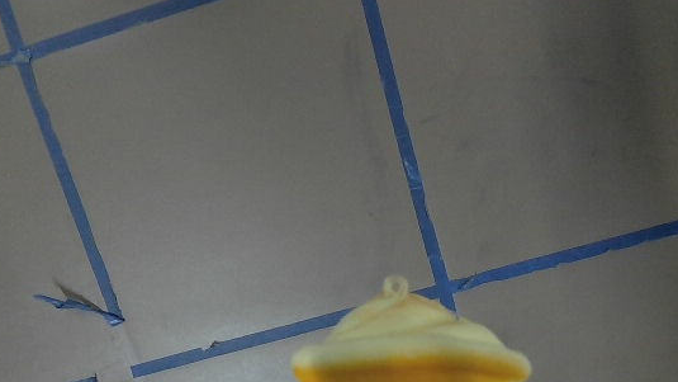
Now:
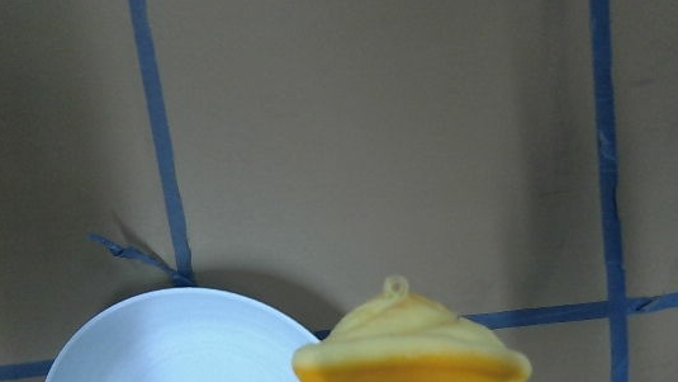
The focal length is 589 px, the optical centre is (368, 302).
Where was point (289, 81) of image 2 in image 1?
[165, 158]
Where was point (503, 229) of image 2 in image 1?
[347, 243]
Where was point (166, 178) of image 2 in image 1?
[87, 243]
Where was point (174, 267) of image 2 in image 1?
[105, 309]
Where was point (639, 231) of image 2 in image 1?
[448, 229]
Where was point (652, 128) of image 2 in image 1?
[441, 152]
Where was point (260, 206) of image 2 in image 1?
[161, 253]
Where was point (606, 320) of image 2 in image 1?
[438, 299]
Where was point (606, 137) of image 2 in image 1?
[409, 164]
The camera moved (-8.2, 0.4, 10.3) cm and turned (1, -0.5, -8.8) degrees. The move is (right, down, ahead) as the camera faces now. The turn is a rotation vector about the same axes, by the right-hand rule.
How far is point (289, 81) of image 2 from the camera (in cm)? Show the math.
Same point in image 1: (165, 158)
Lens distortion: small
Without the rotation = (165, 158) rotated by (-1, 0.5, 8.8) degrees = (195, 140)
Parallax in x = 195 - 289 = -94 px
Pixels from centre = 195 - 368 = -173 px
Depth = (focal length × move right - pixels from centre × move ahead) / parallax = (589 × (-8.2) - (-173) × 10.3) / (-94) = (-4829.8 - (-1781.9)) / (-94) = -3047.9 / (-94) = 32.4 cm
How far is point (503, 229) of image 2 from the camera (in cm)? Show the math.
Same point in image 1: (347, 243)
Lens distortion: small
Without the rotation = (347, 243) rotated by (-1, 0.5, 8.8) degrees = (361, 251)
Parallax in x = 361 - 503 = -142 px
Pixels from centre = 361 - 368 = -7 px
Depth = (focal length × move right - pixels from centre × move ahead) / parallax = (589 × (-8.2) - (-7) × 10.3) / (-142) = (-4829.8 - (-72.1)) / (-142) = -4757.7 / (-142) = 33.5 cm
